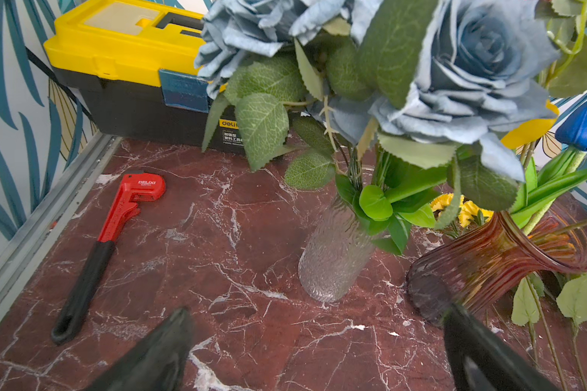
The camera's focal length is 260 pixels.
the amber ribbed vase at 498,258 side relative to gripper (left/right): right
Euclidean distance to the red pipe wrench at 111,227 from fingertips (cm): 38
approach-axis distance from the gripper tips to the amber ribbed vase at 498,258 (cm): 15
